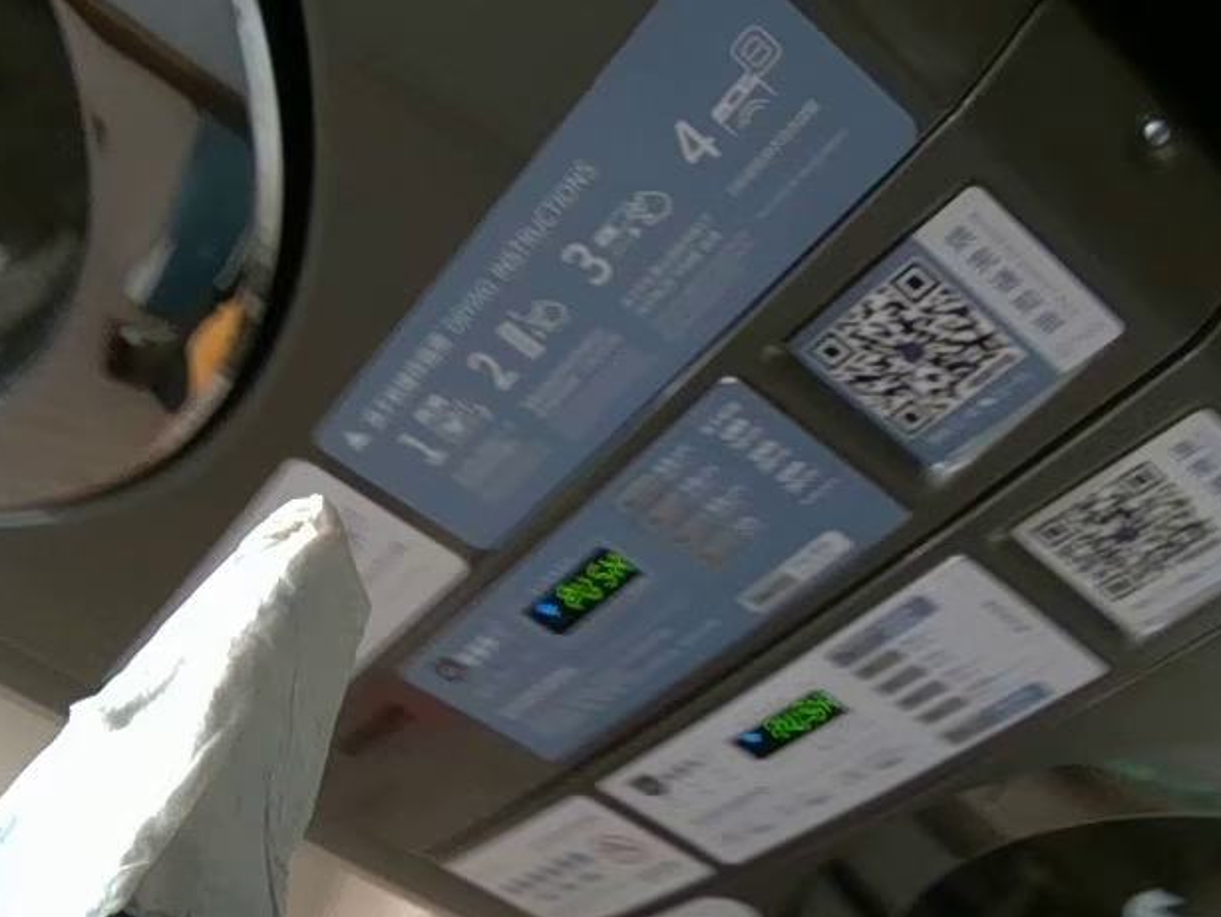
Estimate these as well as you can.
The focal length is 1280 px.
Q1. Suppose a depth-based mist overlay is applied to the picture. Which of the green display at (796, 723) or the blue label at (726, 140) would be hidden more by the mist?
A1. The green display

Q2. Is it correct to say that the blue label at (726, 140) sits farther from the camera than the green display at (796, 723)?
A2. No

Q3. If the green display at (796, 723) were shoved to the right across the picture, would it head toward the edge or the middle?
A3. The edge

